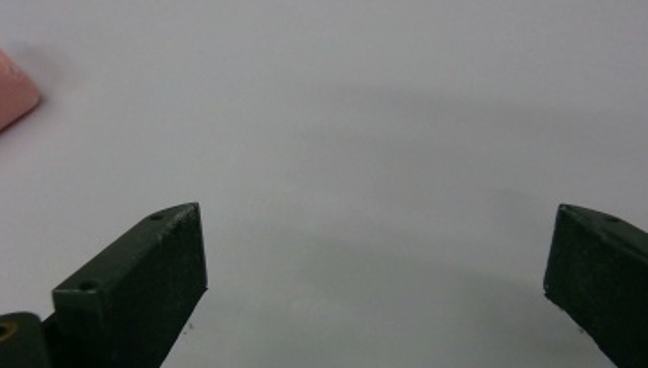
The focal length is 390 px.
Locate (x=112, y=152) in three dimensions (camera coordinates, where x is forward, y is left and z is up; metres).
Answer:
(0.164, 0.088, 0.013)

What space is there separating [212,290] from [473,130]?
0.11 m

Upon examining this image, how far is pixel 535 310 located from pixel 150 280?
0.333ft

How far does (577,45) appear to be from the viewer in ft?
0.52

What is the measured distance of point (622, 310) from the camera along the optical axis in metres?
0.07

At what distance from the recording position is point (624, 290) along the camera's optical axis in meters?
0.07

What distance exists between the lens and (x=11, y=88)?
17.1 centimetres

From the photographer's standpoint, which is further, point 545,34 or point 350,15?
point 350,15

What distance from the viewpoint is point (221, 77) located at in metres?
0.18

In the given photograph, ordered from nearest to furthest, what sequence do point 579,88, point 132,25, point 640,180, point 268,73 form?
point 640,180 < point 579,88 < point 268,73 < point 132,25

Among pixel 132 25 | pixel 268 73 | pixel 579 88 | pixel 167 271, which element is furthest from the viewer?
pixel 132 25

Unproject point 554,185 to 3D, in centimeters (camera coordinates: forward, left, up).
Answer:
(12.7, -7.8, -0.1)

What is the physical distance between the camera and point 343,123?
15.5 centimetres

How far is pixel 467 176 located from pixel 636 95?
0.08 m

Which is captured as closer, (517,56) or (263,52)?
(517,56)

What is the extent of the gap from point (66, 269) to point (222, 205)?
0.190 feet

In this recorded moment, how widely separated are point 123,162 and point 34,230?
40 millimetres

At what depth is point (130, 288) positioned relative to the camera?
0.208ft

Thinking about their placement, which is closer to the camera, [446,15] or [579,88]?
[579,88]

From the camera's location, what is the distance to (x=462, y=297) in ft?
0.37

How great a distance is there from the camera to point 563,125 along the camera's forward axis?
5.48 inches

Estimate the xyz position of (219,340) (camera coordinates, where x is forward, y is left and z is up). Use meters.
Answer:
(0.116, 0.031, -0.047)

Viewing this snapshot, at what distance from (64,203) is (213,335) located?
0.09 m
